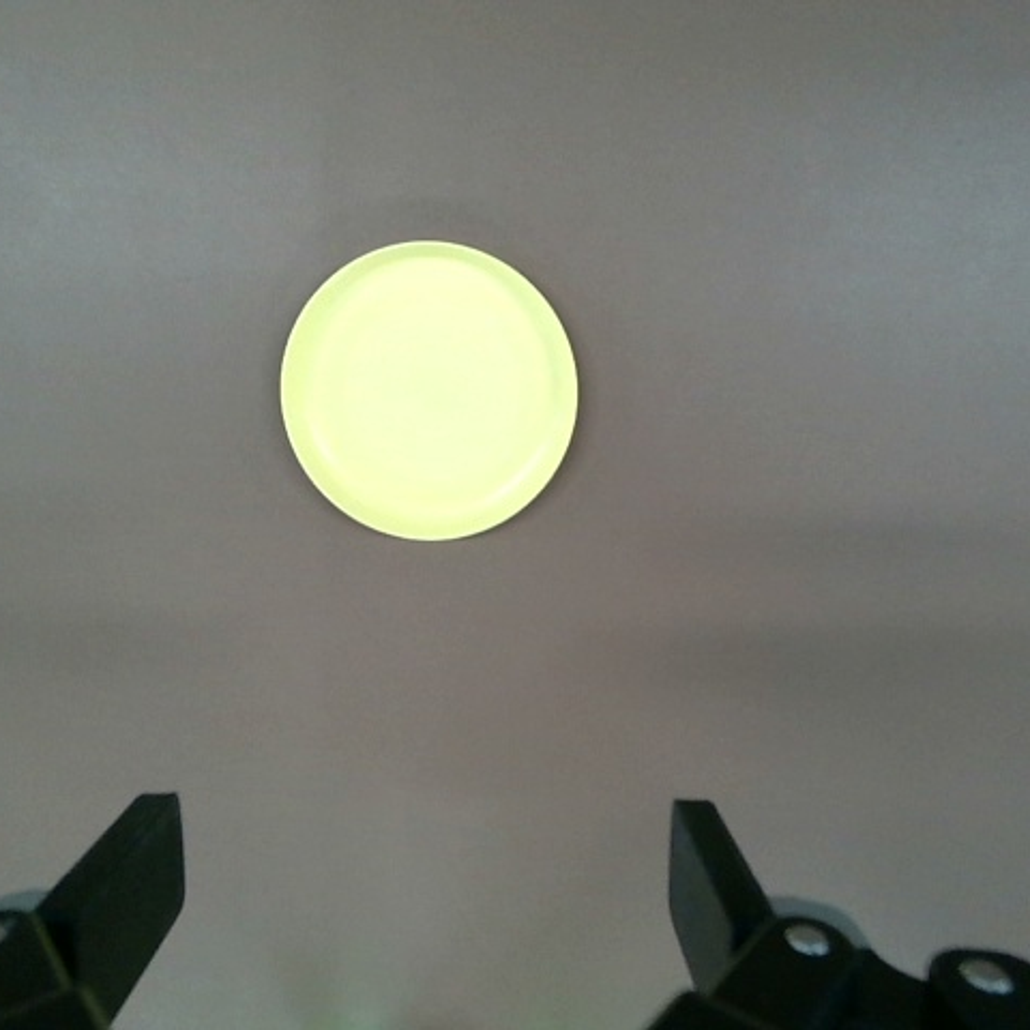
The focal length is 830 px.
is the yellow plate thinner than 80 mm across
No

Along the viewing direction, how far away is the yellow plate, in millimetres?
523

